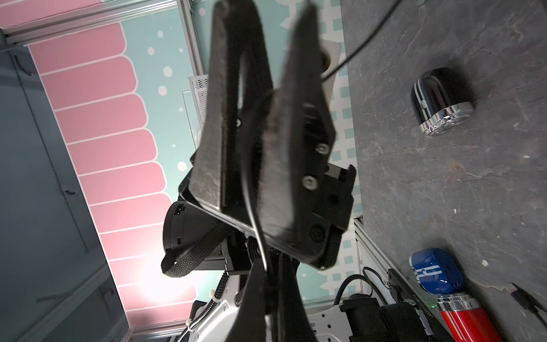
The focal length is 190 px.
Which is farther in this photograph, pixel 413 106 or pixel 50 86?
pixel 50 86

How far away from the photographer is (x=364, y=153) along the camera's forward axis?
19.71 inches

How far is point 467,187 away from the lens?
0.773ft

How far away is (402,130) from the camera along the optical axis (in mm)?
336

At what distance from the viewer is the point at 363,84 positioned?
44.6 centimetres

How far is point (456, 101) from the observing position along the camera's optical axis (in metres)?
0.211

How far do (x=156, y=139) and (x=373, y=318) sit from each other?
725mm

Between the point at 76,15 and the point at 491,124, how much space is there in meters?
0.940

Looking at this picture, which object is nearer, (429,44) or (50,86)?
(429,44)

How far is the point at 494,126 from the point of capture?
195 mm

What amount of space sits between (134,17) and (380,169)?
31.16 inches

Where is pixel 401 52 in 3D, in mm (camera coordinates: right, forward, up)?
(212, 306, 169)

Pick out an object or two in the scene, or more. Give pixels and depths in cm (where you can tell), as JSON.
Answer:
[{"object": "black shaver", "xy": [440, 104], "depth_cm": 21.9}, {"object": "thin black cable", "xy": [250, 207]}]

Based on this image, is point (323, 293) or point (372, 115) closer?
point (372, 115)

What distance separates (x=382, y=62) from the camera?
1.179ft

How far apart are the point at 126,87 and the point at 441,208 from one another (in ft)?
2.754

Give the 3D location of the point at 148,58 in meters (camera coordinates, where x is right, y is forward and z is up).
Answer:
(-0.374, 0.594, 0.311)

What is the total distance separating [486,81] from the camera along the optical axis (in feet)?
0.640
